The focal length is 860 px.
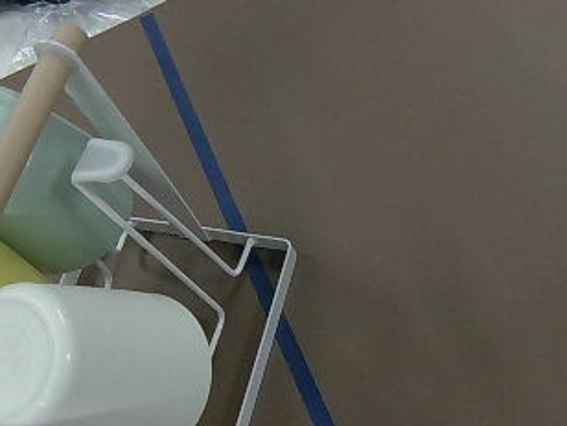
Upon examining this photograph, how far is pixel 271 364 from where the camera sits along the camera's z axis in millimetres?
470

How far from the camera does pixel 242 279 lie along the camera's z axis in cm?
49.8

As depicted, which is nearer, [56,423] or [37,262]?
[56,423]

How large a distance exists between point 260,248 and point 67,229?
0.458 ft

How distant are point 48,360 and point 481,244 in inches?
9.85

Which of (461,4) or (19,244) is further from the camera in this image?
(461,4)

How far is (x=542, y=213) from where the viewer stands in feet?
1.544

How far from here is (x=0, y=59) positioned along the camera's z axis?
78.0cm

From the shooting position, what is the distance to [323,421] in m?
0.447

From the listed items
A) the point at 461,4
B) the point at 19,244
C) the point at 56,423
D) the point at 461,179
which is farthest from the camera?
the point at 461,4

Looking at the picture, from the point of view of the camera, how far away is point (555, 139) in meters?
0.491

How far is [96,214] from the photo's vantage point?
39.8 cm

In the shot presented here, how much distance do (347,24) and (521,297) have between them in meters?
0.226

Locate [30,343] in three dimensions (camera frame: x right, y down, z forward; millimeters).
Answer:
(-91, 48, 321)

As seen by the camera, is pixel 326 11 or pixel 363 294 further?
pixel 326 11

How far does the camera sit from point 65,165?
1.238 feet

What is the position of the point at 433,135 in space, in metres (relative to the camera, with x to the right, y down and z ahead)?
(0.090, -0.047, 0.513)

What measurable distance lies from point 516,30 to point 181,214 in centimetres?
23.9

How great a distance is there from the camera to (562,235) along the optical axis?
1.511 ft

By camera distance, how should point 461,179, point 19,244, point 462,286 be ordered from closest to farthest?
1. point 19,244
2. point 462,286
3. point 461,179

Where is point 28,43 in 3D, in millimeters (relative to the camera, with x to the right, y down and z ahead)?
(-217, -145, 778)

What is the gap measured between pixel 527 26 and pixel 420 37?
0.223 feet
